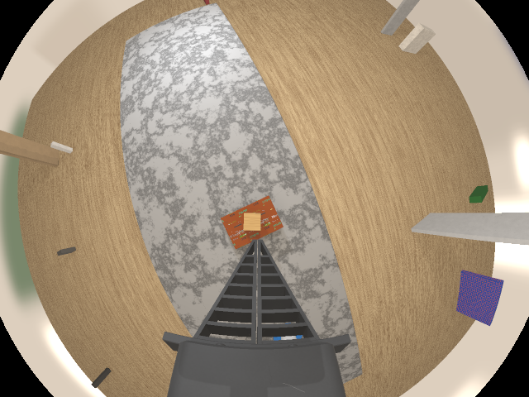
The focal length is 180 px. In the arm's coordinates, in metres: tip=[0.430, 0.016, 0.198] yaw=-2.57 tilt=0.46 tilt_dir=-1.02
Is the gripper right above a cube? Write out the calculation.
Cube: pixel (252, 222)
Spot straight below the gripper: (256, 223)
Gap right in the picture ≈ -0.010 m
Gap up in the picture ≈ 0.002 m
Picture right, in the arm's axes = (cos(yaw), sin(yaw)) = (cos(-2.57), sin(-2.57)) = (-0.841, -0.541)
Picture up, in the arm's axes = (-sin(yaw), cos(yaw)) = (0.541, -0.841)
Move = gap right * picture right + gap up * picture up = -0.010 * (-0.841, -0.541) + 0.002 * (0.541, -0.841) = (0.009, 0.004) m
Target = tip + move = (0.430, 0.016) + (0.009, 0.004) = (0.439, 0.020) m
Length of the move = sqrt(0.009^2 + 0.004^2) = 0.010 m
Lined up (within 0.02 m)? 0.010 < 0.02, so yes
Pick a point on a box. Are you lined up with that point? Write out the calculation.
Box: pixel (237, 222)
Spot straight below the gripper: (256, 223)
Gap right in the picture ≈ -0.046 m
Gap up in the picture ≈ -0.004 m
Picture right, in the arm's axes = (cos(yaw), sin(yaw)) = (cos(-2.57), sin(-2.57)) = (-0.841, -0.541)
Picture up, in the arm's axes = (-sin(yaw), cos(yaw)) = (0.541, -0.841)
Move = gap right * picture right + gap up * picture up = -0.046 * (-0.841, -0.541) + (-0.004) * (0.541, -0.841) = (0.037, 0.028) m
Target = tip + move = (0.430, 0.016) + (0.037, 0.028) = (0.467, 0.044) m
Length of the move = sqrt(0.037^2 + 0.028^2) = 0.046 m
Lined up (within 0.02 m)? 0.046 >= 0.02, so no
